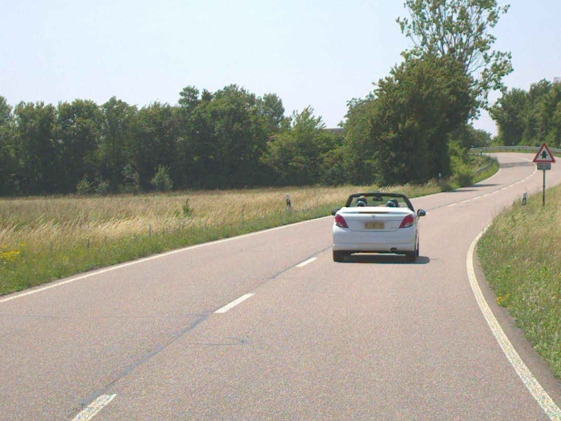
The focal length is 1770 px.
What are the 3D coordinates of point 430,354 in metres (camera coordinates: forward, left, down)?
(16.33, -1.39, 1.32)

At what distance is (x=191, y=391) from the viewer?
1327 centimetres

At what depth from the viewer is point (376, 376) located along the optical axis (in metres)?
14.4

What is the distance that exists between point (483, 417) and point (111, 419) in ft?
8.31

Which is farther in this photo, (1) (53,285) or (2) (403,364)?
(1) (53,285)

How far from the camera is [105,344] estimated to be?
17159mm

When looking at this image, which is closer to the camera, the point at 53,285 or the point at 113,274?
the point at 53,285

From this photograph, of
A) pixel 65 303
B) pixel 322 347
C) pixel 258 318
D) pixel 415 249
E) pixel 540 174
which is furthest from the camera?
pixel 540 174

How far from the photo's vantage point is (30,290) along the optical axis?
2536 centimetres

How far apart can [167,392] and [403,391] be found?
1.80 meters

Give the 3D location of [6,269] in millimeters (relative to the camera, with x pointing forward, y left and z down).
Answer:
(27478, 4257, 905)

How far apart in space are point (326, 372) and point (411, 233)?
19.5 metres

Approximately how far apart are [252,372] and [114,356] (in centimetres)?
190

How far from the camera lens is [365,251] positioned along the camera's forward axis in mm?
34753

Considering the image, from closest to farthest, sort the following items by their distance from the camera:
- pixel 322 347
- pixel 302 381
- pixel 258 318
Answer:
pixel 302 381 < pixel 322 347 < pixel 258 318

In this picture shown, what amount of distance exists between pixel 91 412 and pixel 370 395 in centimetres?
223

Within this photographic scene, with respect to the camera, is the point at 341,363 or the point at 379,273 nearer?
the point at 341,363

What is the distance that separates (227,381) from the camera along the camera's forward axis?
14.0m

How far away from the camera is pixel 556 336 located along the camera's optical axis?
1680cm

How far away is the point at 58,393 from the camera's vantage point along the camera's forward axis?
13217 millimetres

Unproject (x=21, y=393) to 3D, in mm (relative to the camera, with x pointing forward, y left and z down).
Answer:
(13245, 1941, 1364)

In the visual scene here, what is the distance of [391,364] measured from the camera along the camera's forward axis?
50.8ft

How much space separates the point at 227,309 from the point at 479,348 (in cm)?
526
